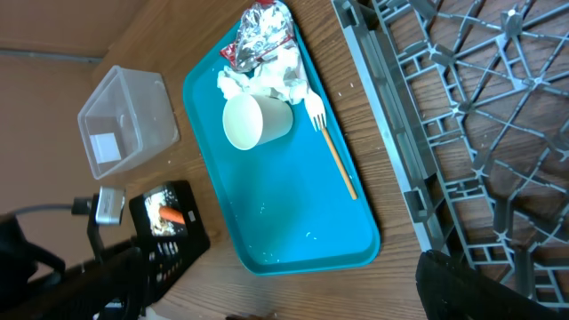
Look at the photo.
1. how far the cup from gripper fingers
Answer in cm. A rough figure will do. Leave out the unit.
29
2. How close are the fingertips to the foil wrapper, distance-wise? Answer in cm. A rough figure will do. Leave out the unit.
37
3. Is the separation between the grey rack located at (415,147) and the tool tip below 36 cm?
yes
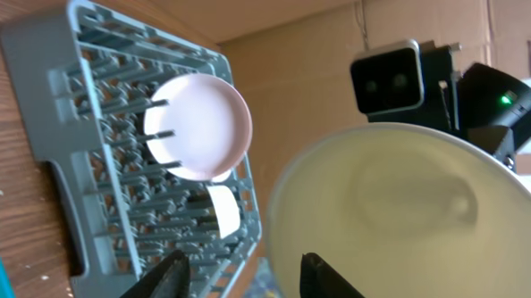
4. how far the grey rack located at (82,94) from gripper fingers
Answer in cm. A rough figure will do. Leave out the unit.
31
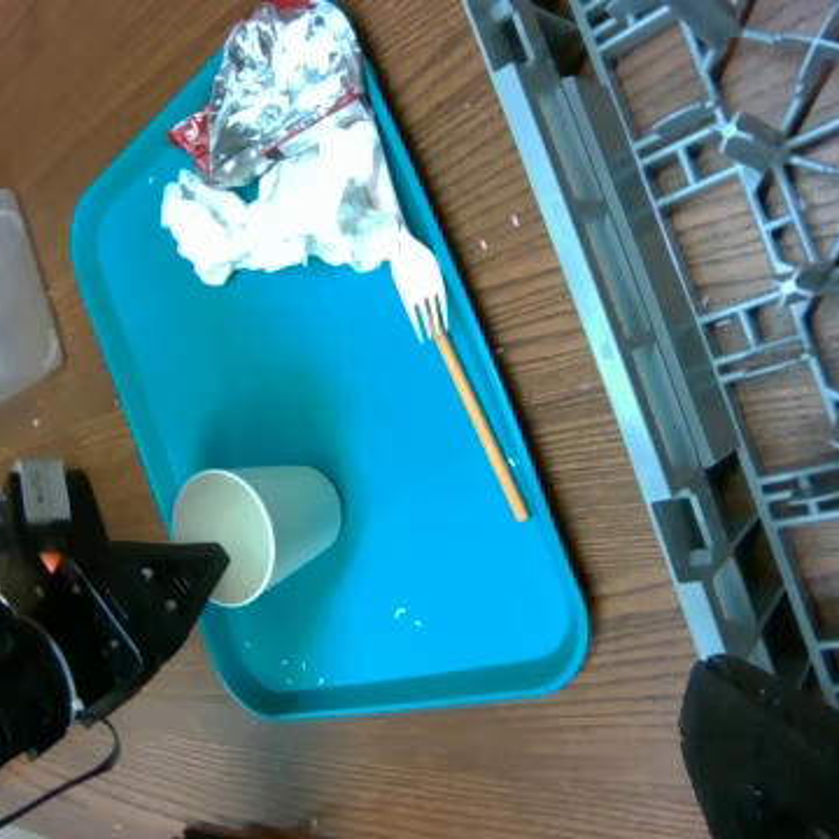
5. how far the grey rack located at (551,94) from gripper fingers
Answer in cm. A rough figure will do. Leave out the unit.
26
